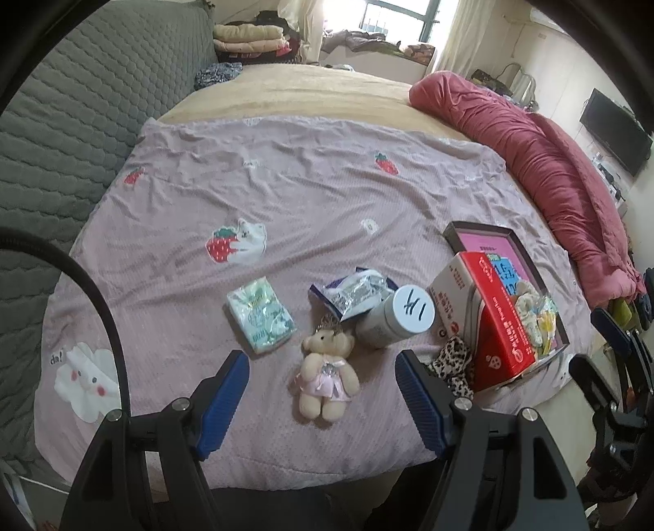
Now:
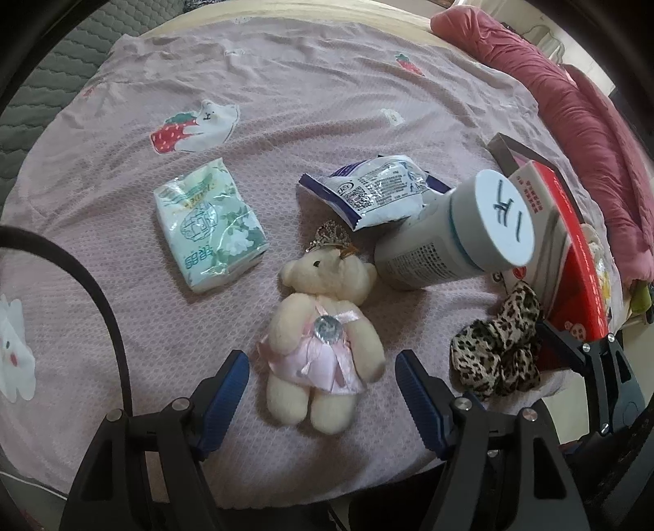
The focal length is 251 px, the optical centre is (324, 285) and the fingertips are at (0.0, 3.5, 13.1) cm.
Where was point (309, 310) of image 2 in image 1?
[319, 361]
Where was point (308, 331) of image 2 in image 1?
[319, 371]
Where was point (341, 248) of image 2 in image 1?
[334, 329]
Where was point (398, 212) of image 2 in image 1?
[365, 307]
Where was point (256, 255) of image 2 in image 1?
[290, 334]
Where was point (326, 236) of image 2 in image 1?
[326, 322]
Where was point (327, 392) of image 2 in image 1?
[330, 398]
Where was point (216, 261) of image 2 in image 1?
[269, 337]
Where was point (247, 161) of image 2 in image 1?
[277, 275]
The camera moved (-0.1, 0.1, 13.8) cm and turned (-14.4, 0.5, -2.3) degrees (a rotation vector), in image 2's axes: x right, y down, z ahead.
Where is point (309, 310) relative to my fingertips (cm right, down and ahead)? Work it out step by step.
In image 1: (319, 361)
Lens distortion: too large to triangulate
Estimated depth ≈ 12.7 cm
Right of the camera = (x − centre x) × depth / focal length = (309 − 324) × 12.7 / 251 = -0.8 cm
Down from the camera = (y − centre y) × depth / focal length = (310 − 285) × 12.7 / 251 = 1.3 cm
From the fingertips = (right, down, depth) − fingertips = (-0.8, 1.3, 12.7) − (0.0, 3.5, 13.1) = (-0.8, -2.2, -0.4) cm
Between the fingers? no
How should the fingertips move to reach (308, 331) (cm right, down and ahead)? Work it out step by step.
In image 1: (319, 371)
Lens distortion: too large to triangulate
Estimated depth ≈ 12.2 cm
Right of the camera = (x − centre x) × depth / focal length = (308 − 324) × 12.2 / 251 = -0.8 cm
Down from the camera = (y − centre y) × depth / focal length = (331 − 285) × 12.2 / 251 = 2.2 cm
From the fingertips = (right, down, depth) − fingertips = (-0.8, 2.2, 12.2) − (0.0, 3.5, 13.1) = (-0.8, -1.3, -0.9) cm
Between the fingers? maybe
